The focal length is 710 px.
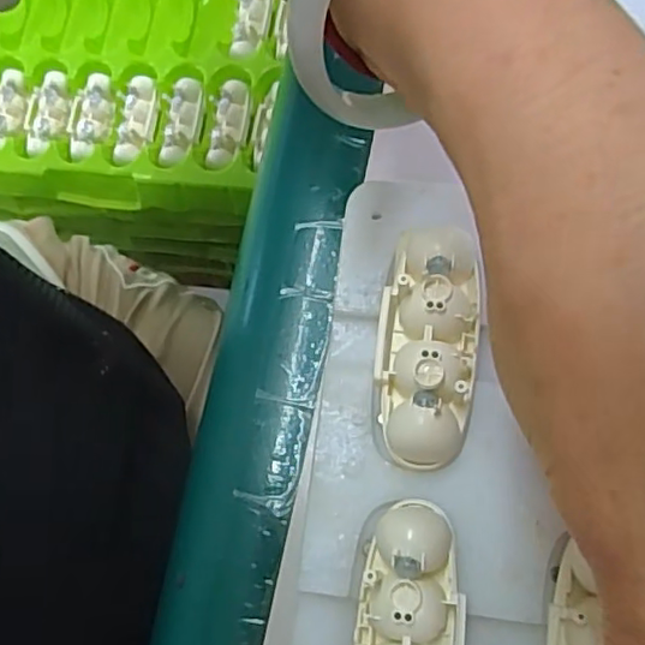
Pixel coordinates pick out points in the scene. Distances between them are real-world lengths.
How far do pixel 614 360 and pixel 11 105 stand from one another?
1.575 feet

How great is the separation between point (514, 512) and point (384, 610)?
0.135 ft

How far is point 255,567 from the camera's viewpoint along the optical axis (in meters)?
0.20

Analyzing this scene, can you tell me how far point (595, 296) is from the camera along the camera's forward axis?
0.10 meters

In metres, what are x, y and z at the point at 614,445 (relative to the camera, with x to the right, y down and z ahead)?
(0.042, 0.018, 0.101)

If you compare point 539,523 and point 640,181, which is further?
point 539,523

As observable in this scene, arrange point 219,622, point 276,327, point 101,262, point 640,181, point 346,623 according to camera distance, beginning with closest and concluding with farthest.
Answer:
point 640,181 → point 346,623 → point 219,622 → point 276,327 → point 101,262

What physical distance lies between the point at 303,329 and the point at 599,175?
0.431 ft

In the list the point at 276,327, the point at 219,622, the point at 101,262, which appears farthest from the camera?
the point at 101,262

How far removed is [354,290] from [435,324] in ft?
0.09

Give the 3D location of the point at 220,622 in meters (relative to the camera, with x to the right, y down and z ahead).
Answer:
(-0.028, 0.083, 0.192)

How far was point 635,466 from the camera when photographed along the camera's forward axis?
0.10 metres

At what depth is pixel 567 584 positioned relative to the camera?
161 mm

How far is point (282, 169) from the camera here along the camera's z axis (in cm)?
23.4

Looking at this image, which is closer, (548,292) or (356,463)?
(548,292)

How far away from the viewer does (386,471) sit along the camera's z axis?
7.09 inches

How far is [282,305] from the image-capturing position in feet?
0.73

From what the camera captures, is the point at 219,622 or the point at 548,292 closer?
the point at 548,292

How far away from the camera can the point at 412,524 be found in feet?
0.54

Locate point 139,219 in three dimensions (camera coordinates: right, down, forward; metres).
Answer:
(-0.121, -0.068, 0.481)

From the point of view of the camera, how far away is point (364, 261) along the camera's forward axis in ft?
0.66

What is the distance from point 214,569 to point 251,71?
1.110 feet

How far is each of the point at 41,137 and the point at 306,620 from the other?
0.40m
